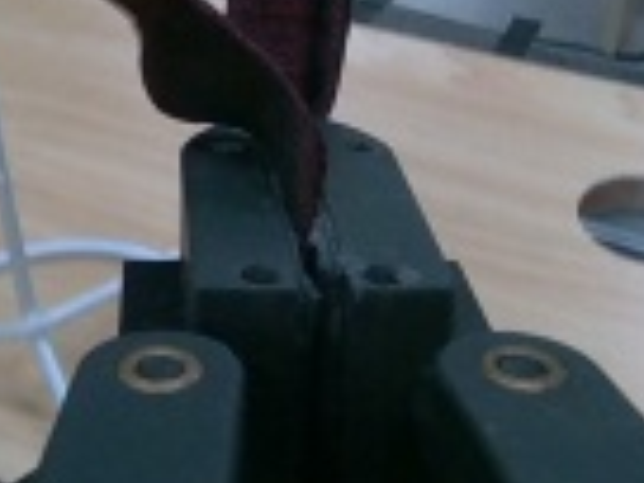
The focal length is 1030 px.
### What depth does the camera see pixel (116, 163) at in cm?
41.8

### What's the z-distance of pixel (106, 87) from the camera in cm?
45.8

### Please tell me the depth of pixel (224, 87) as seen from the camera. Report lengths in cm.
10.7

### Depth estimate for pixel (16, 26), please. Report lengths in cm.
49.9

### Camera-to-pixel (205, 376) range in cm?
7.2

